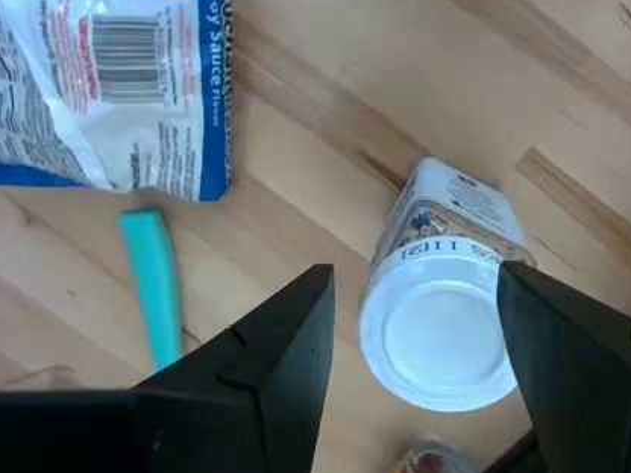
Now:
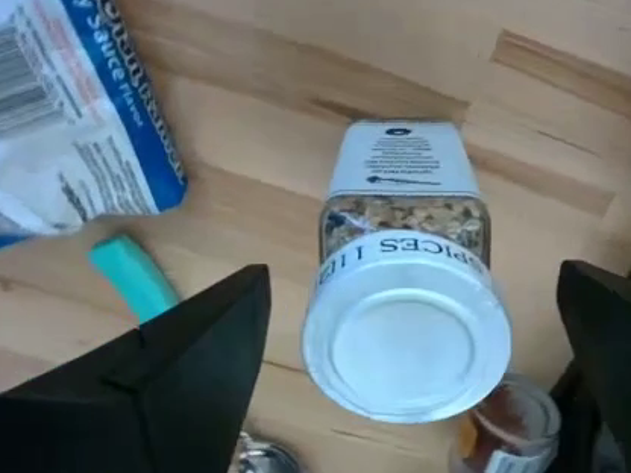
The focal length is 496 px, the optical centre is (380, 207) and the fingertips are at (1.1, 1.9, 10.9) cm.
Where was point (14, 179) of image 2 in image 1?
[101, 135]
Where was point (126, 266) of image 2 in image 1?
[148, 237]
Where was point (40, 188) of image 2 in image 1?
[115, 149]
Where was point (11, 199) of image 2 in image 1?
[89, 150]
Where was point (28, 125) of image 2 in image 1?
[132, 96]
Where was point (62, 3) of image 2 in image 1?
[198, 15]
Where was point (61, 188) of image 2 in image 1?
[131, 155]
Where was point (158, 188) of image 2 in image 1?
[207, 181]
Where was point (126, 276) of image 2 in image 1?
[144, 246]
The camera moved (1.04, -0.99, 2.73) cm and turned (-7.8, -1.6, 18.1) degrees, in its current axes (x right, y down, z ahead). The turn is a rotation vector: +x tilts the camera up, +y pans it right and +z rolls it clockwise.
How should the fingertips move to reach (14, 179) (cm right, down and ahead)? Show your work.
Match in image 1: (101, 135)
Lens distortion: small
Without the rotation = (101, 135) rotated by (7.8, 1.6, -18.1) degrees = (95, 157)
Shift in x = 95 - 14 = 81 px
Pixels from centre = 95 - 380 = -285 px
Depth = (focal length * move right - pixels from centre * move ahead) / shift = (496 * 1.04 - (-285) * 2.73) / 81 = (515.84 - (-778.05)) / 81 = 1293.89 / 81 = 16.0 cm
Right of the camera ≈ -12.0 cm
Down from the camera ≈ -0.9 cm
From the fingertips = (right, down, depth) - fingertips = (-12.0, -0.9, 16.0) - (1.1, 1.9, 10.9) = (-13.1, -2.8, 5.1) cm
Is that point where the fingertips would close? no
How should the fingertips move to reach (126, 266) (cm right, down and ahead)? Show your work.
Match in image 1: (148, 237)
Lens distortion: small
Without the rotation = (148, 237) rotated by (7.8, 1.6, -18.1) degrees = (176, 238)
Shift in x = 176 - 126 = 50 px
Pixels from centre = 176 - 380 = -204 px
Depth = (focal length * move right - pixels from centre * move ahead) / shift = (496 * 1.04 - (-204) * 2.73) / 50 = (515.84 - (-556.92)) / 50 = 1072.76 / 50 = 21.5 cm
Right of the camera = (x - centre x) * depth / focal length = (126 - 380) * 21.5 / 496 = -11.0 cm
Down from the camera = (y - centre y) * depth / focal length = (266 - 207) * 21.5 / 496 = 2.6 cm
From the fingertips = (right, down, depth) - fingertips = (-11.0, 2.6, 21.5) - (1.1, 1.9, 10.9) = (-12.1, 0.7, 10.6) cm
Is that point where the fingertips would close? no
